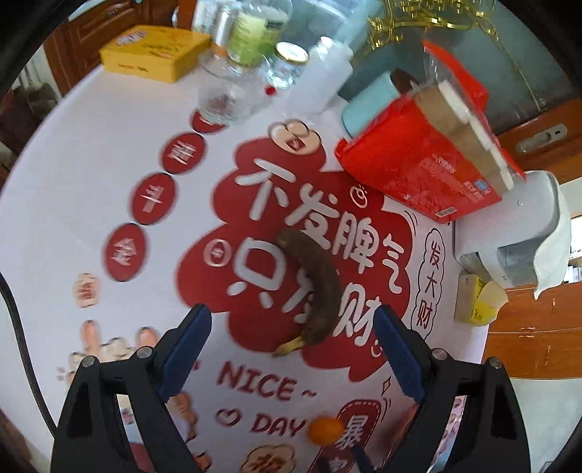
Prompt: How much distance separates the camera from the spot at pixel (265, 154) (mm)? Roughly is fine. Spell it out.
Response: Two hundred seventy-one millimetres.

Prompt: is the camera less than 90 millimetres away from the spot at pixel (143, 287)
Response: No.

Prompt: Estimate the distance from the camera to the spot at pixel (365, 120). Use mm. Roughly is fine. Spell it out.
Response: Two hundred eighty-seven millimetres.

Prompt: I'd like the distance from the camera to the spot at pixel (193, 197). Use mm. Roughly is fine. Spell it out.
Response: Two hundred twenty-nine millimetres.

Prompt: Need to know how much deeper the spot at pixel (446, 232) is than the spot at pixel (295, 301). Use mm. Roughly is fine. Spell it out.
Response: One hundred forty-four millimetres.

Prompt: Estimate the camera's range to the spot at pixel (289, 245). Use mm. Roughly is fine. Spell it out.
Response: Two hundred thirty-nine millimetres.

